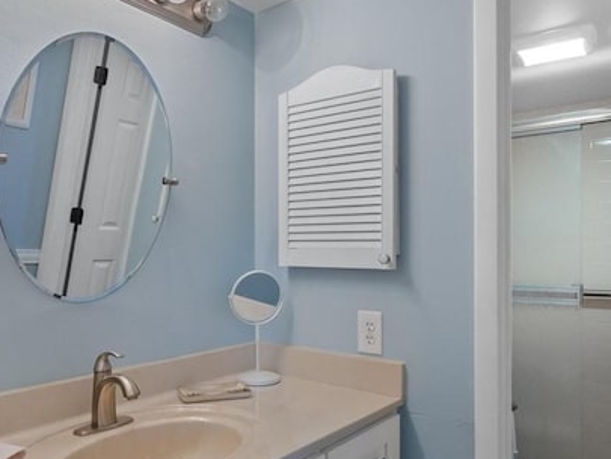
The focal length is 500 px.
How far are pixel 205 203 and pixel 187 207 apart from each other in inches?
3.1

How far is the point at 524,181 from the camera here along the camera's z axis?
2783 millimetres

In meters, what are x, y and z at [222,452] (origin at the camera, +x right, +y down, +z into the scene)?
(-0.20, 0.54, 1.19)

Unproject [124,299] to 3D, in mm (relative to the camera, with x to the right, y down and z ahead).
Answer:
(-496, 192, 1335)

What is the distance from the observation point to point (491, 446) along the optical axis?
1311 mm

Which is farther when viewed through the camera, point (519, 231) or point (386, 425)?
point (519, 231)

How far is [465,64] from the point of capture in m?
1.40

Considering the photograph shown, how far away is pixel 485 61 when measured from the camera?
4.45 feet

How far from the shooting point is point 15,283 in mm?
1091

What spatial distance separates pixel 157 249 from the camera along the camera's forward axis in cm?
144

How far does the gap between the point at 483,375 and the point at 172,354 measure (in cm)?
86

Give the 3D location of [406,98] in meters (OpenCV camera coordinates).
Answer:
(0.29, -0.38, 1.50)

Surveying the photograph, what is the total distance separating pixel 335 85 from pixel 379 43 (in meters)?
0.18

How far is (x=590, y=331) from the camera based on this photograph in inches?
118

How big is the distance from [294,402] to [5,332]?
748 millimetres

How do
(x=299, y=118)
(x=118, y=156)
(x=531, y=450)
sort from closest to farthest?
(x=118, y=156) → (x=299, y=118) → (x=531, y=450)

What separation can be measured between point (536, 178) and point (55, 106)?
2.40m

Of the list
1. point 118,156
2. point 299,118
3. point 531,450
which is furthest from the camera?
point 531,450

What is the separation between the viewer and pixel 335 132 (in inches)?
61.2

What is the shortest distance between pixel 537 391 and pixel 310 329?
1.66 meters

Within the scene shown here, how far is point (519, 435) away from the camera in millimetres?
2696

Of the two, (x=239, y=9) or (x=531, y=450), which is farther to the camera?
(x=531, y=450)

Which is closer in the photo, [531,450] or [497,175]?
[497,175]
